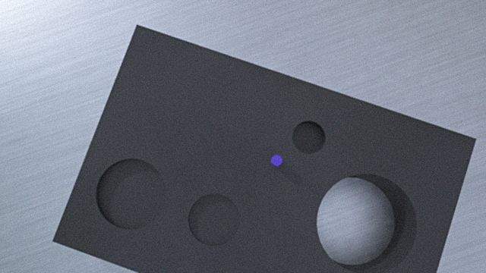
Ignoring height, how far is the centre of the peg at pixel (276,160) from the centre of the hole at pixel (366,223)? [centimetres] 5
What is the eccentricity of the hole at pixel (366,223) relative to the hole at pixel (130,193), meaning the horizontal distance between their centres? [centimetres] 11
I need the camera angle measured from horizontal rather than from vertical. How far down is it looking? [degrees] 83
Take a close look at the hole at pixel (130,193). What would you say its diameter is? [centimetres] 3
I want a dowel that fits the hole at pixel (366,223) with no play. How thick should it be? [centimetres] 5
